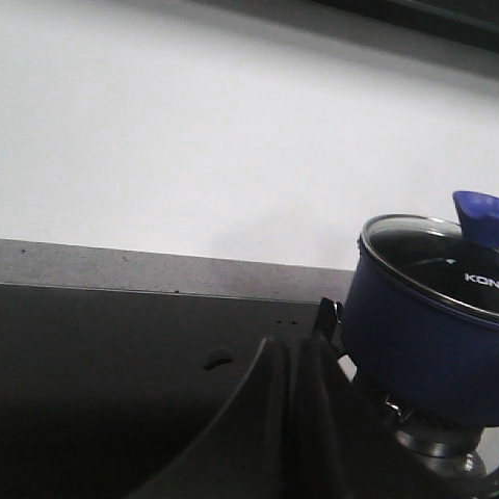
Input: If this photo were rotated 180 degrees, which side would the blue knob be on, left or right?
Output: left
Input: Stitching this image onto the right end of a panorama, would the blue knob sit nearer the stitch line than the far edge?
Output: no
